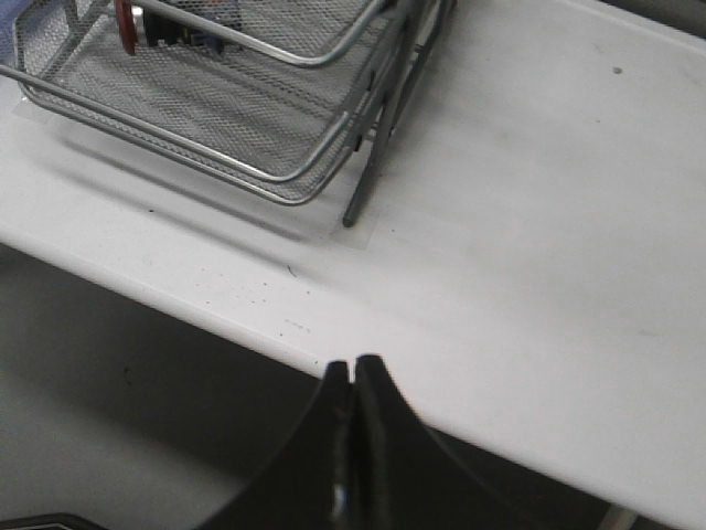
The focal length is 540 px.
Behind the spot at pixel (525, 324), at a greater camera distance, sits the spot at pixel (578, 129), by 89 mm.
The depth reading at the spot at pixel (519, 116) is 495 mm.
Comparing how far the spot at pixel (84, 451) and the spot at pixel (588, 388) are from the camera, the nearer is the spot at pixel (588, 388).
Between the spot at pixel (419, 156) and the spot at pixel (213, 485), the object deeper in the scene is the spot at pixel (213, 485).
